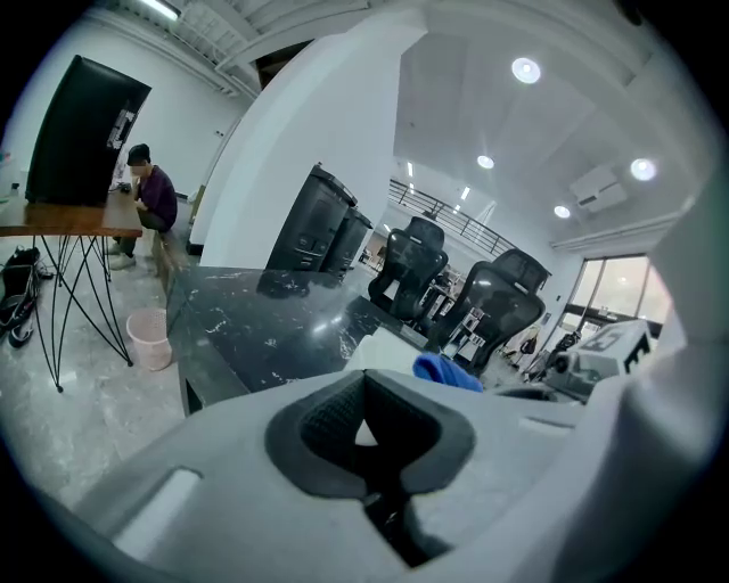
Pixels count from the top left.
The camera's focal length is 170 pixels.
From the lens, the spot at 292,238 is about 106 cm away.
From the viewpoint, the spot at 489,323 is farther than the spot at 260,144 by approximately 38 cm.
Between the spot at 320,202 and the spot at 415,186, the one that lies farther from the camera is the spot at 415,186.
Of the spot at 317,362 and the spot at 387,347, the one farther from the camera is the spot at 387,347.
